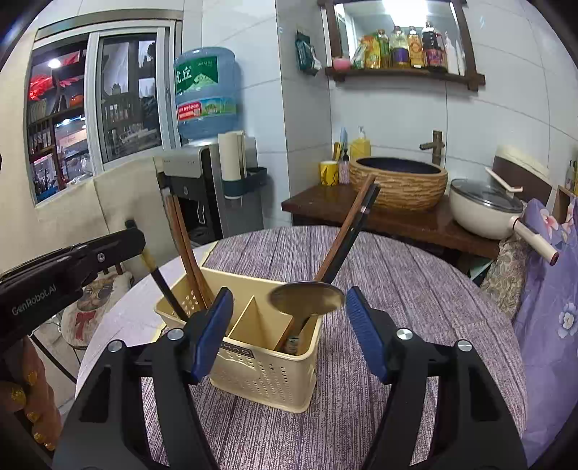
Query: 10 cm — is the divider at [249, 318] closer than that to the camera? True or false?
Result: False.
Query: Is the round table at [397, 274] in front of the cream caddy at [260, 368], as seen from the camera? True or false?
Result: False.
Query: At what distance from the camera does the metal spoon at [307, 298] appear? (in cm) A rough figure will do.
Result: 15 cm.
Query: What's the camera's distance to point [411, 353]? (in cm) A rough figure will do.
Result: 6 cm.
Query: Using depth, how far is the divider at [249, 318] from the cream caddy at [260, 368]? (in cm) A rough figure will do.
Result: 6 cm.
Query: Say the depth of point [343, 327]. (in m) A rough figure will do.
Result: 0.31 m.
